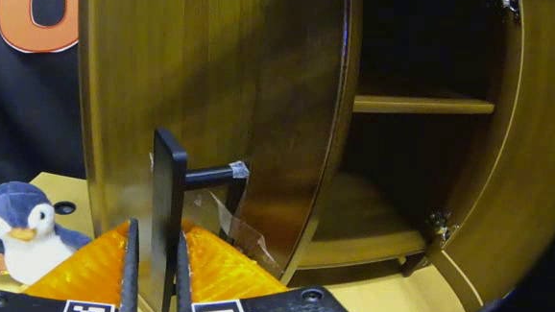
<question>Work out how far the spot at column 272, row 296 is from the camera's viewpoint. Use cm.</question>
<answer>Its depth is about 8.7 cm.</answer>
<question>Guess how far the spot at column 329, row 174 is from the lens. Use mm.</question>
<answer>Roughly 128 mm from the viewpoint.</answer>
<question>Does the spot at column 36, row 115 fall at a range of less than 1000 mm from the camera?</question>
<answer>Yes.</answer>
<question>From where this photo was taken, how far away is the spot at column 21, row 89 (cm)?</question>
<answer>55.3 cm, roughly.</answer>
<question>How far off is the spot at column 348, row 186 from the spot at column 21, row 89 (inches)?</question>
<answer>About 32.2 in apart.</answer>
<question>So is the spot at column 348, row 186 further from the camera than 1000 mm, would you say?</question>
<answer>No.</answer>
